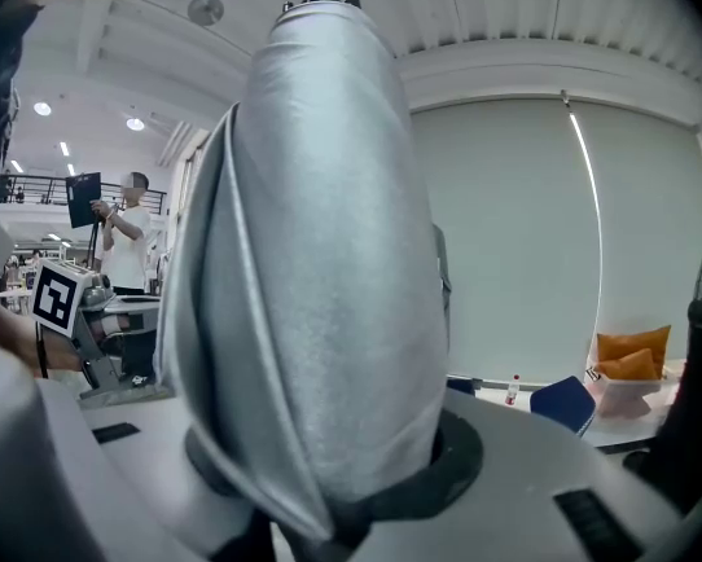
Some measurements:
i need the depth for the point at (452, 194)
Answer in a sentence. In this image, the depth of the point at (452, 194) is roughly 1238 millimetres.
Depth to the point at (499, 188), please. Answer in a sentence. Along the camera's viewing axis, the point at (499, 188) is 1088 millimetres out.
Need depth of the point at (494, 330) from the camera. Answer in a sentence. From the viewpoint of this photo, the point at (494, 330) is 1153 millimetres away.
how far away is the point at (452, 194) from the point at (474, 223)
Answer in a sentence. The distance from the point at (474, 223) to the point at (452, 194) is 250 millimetres.
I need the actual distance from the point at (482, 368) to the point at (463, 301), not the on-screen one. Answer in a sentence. The 3D distance between the point at (482, 368) and the point at (463, 301) comes to 504 millimetres.
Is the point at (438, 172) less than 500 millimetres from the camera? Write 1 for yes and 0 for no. 0
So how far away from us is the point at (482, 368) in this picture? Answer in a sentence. The point at (482, 368) appears at a camera distance of 1185 millimetres.
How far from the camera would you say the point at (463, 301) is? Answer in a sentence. In camera coordinates, the point at (463, 301) has a depth of 1241 millimetres.
